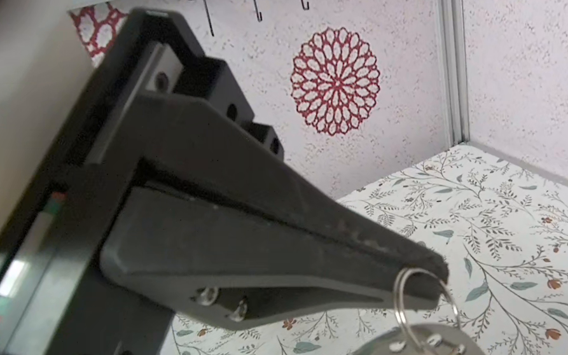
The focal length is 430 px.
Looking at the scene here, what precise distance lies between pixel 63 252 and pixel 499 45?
766 mm

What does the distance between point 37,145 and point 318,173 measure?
70.6 centimetres

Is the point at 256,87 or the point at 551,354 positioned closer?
the point at 551,354

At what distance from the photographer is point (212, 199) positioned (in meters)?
0.12

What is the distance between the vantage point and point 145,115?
12.1cm

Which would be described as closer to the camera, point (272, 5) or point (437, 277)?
point (437, 277)

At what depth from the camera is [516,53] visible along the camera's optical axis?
0.67 metres

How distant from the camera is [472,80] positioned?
0.80 meters

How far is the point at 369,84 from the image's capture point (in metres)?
0.80

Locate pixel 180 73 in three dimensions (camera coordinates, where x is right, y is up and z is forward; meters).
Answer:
(-0.030, 0.029, 0.151)

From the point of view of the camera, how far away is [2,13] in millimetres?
82

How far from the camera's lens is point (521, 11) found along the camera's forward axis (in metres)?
0.64

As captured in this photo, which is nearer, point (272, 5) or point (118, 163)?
point (118, 163)

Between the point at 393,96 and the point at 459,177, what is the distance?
20.8 centimetres

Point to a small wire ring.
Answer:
(418,292)

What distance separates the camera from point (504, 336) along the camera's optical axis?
1.292 feet

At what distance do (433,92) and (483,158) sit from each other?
0.584ft

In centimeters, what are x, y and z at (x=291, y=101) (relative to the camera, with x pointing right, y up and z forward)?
(2.1, 11.8, 76.9)
